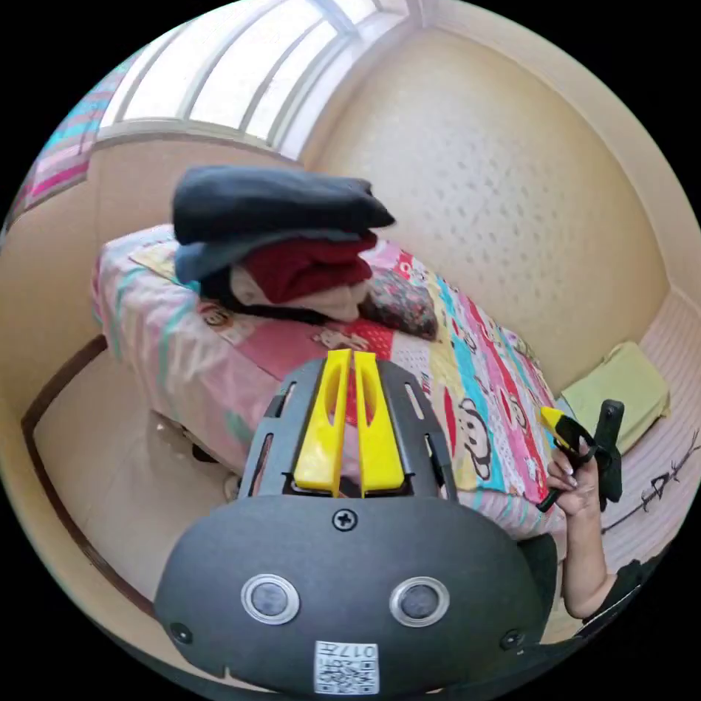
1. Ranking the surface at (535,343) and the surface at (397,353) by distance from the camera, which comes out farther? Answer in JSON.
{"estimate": "surface at (535,343)"}
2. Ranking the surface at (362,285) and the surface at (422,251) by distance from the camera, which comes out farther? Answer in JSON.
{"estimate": "surface at (422,251)"}
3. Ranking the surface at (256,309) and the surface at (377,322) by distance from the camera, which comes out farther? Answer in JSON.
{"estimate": "surface at (377,322)"}
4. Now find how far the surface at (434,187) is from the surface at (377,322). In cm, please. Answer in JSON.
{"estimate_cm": 151.3}
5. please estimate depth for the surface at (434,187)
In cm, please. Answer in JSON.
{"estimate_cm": 126.7}
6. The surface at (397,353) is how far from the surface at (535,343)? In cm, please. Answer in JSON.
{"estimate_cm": 208.3}
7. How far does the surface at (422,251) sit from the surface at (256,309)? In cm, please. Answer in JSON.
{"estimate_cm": 164.9}
